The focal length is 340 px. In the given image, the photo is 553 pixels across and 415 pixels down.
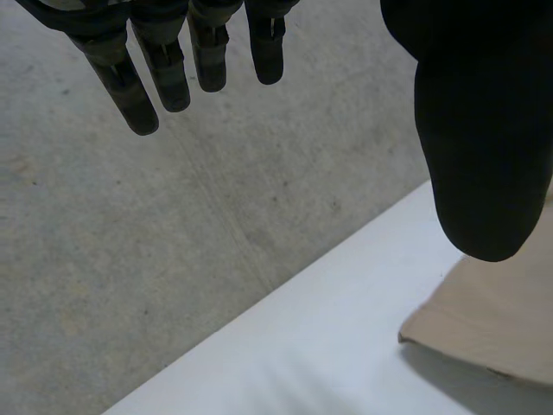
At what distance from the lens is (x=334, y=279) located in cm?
54.4

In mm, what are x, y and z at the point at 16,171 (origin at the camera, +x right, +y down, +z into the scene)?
(-410, -61, 529)

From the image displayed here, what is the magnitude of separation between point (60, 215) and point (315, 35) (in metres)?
0.62

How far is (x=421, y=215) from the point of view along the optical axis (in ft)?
1.99

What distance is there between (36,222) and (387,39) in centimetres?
82.5

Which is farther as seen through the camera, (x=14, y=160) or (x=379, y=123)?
(x=379, y=123)

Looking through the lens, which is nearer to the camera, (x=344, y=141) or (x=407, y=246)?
(x=407, y=246)

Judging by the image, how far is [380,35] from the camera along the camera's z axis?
803mm

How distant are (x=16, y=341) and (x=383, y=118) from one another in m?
0.81

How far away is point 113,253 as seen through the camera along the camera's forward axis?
0.57 meters

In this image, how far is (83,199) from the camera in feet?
1.84

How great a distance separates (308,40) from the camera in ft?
2.40

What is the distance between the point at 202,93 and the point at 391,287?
0.48 meters

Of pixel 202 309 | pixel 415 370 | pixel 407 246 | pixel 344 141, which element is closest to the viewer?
pixel 415 370

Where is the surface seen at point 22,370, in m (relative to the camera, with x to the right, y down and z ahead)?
(-0.389, 0.245, 0.514)

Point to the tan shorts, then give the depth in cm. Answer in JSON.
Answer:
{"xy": [492, 323], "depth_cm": 27.6}

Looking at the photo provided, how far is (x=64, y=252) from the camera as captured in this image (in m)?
0.54

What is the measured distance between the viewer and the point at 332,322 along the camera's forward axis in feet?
1.37
